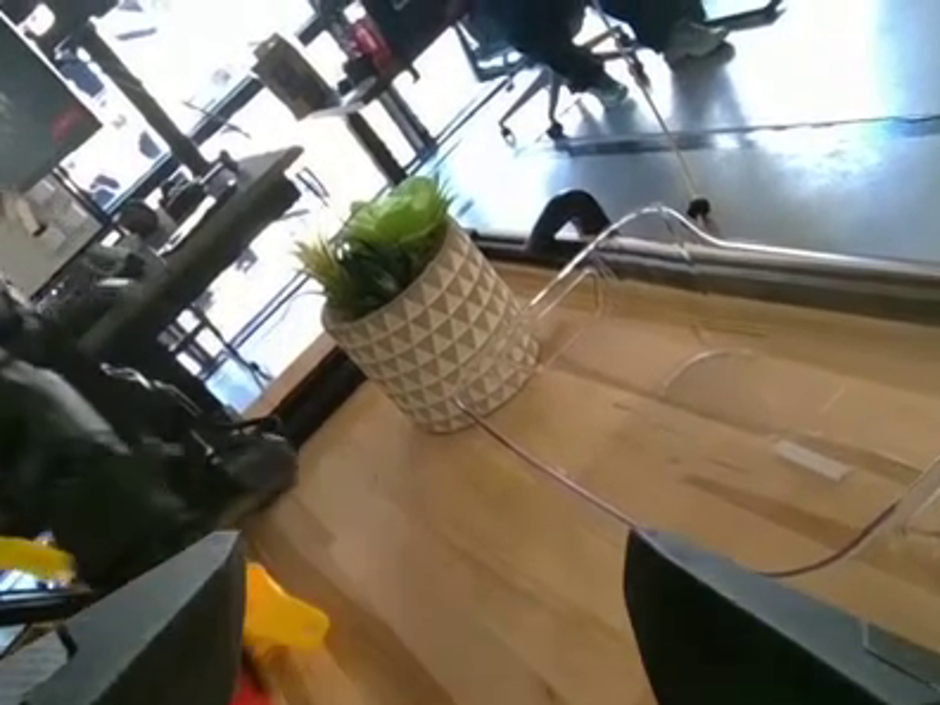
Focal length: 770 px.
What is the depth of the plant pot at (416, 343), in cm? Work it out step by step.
Actual span ≈ 12.7 cm
Opposite edges: (378, 383), (512, 289)
Span in the image = √((512 − 378)² + (383 − 289)²) = 164 px
Depth = focal length × actual span / span in the image = 770 × 12.7 / 164 = 59.6 cm
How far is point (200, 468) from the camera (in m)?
0.738
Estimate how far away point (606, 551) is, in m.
0.437
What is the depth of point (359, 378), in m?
0.788
